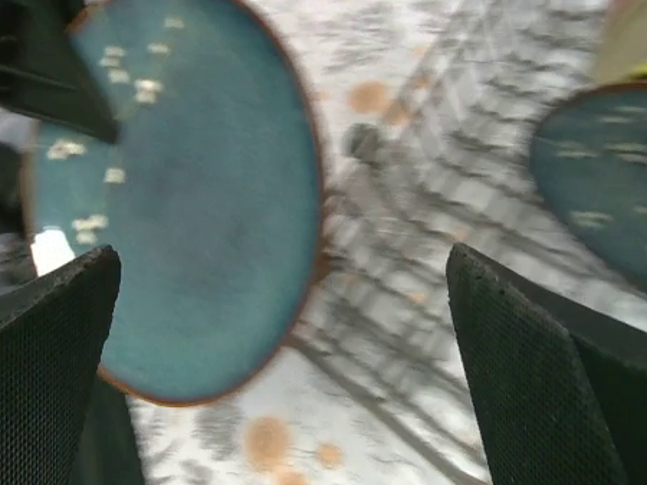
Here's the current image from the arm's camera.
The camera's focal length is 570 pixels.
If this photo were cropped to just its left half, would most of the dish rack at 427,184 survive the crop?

No

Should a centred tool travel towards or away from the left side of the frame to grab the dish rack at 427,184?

Away from

